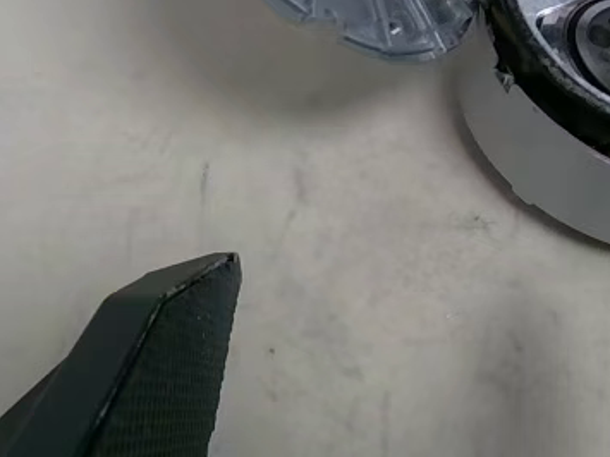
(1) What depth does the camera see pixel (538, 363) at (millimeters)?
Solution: I'd say 133 millimeters.
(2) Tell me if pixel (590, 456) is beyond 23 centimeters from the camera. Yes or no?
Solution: no
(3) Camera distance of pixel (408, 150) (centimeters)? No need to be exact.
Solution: 16 centimeters from the camera.
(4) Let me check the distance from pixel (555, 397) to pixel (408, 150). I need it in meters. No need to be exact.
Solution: They're about 0.06 meters apart.
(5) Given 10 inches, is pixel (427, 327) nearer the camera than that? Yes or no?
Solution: yes
